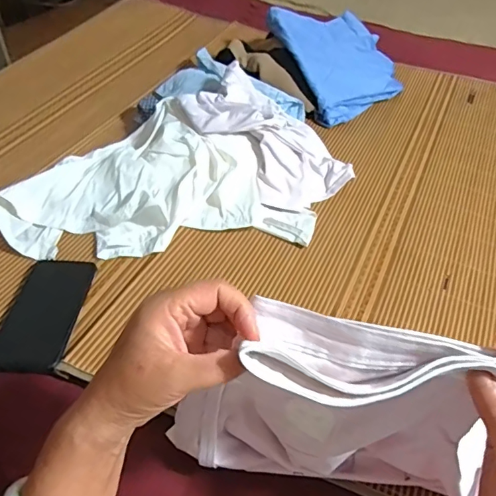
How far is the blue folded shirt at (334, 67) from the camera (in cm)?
101.1
